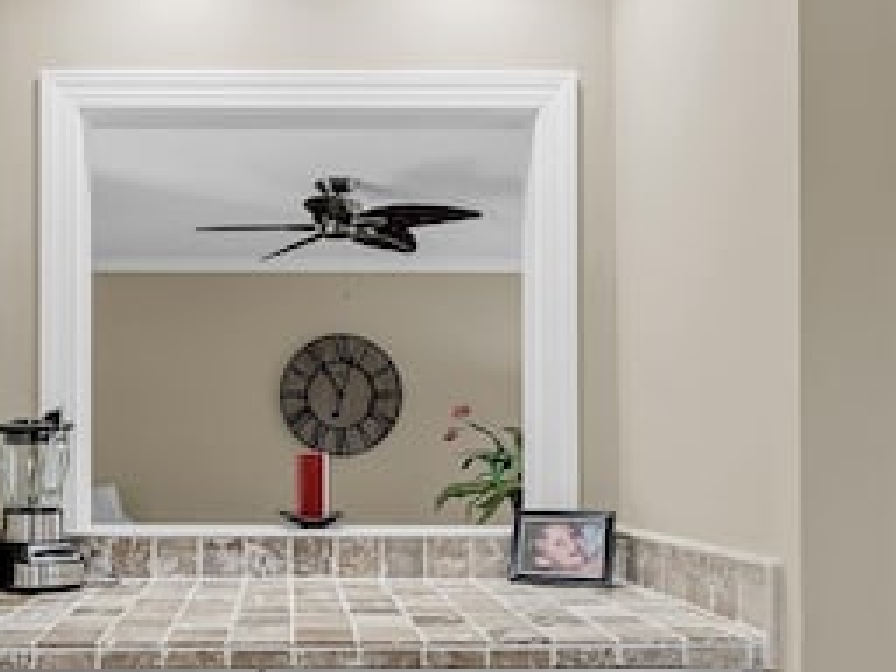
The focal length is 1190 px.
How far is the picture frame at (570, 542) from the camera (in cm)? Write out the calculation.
Opposite edges: (510, 547), (616, 547)
Actual span ≈ 21.5 cm
Span in the image = 616 - 510 = 106 px
Depth = focal length · actual span / span in the image = 1190 · 21.5 / 106 = 241.4 cm
